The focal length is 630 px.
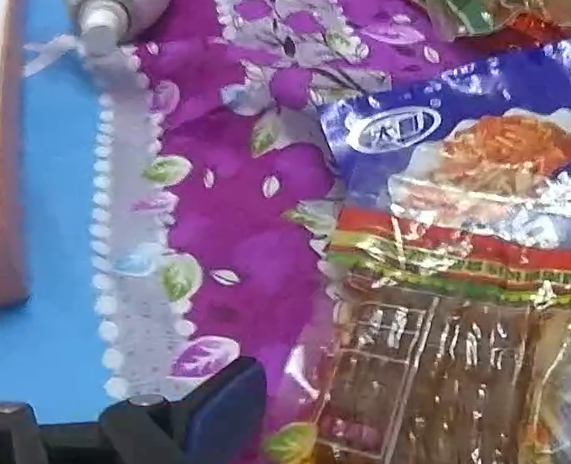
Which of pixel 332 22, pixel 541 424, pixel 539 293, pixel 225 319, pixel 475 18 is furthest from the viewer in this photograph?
pixel 332 22

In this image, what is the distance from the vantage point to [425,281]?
0.182m

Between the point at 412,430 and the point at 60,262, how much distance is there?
0.137m

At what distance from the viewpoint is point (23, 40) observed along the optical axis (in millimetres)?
304

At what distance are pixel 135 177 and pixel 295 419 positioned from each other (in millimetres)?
119

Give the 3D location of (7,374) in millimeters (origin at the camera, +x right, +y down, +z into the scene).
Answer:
(-96, 47, 192)

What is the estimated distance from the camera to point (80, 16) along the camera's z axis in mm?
269

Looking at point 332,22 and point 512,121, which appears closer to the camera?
point 512,121

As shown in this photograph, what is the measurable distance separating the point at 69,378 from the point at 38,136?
123 mm

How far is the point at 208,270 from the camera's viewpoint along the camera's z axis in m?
0.210

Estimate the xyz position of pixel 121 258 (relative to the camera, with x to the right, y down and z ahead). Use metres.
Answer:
(-0.059, 0.009, 0.218)

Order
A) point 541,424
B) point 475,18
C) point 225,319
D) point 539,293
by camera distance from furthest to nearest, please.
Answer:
point 475,18
point 225,319
point 539,293
point 541,424

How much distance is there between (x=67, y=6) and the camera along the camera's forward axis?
276 mm

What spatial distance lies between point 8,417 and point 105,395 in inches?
3.69

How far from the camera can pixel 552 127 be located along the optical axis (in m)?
0.213

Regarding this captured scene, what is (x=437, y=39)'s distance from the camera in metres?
0.281

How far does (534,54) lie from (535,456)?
6.31 inches

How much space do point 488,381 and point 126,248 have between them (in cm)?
13.2

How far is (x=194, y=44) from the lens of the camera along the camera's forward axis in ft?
0.845

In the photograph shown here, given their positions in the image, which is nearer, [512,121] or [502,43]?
[512,121]

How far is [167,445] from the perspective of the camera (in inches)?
3.47

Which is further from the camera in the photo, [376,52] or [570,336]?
[376,52]

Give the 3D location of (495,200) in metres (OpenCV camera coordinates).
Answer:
(0.067, -0.010, 0.194)
